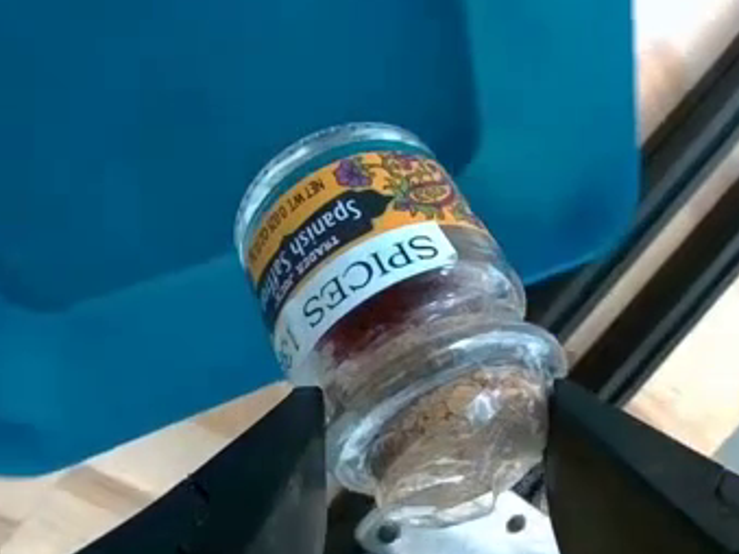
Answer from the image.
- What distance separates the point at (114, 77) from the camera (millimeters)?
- I'd estimate 207 mm.
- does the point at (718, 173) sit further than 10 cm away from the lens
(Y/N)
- Y
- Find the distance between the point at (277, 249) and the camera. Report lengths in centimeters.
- Roughly 13.2 cm from the viewpoint.
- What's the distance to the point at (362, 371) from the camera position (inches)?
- It's roughly 4.4 in from the lens.
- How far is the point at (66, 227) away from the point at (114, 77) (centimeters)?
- About 4.6 cm apart.
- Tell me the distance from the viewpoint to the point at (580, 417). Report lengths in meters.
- About 0.095 m from the camera.
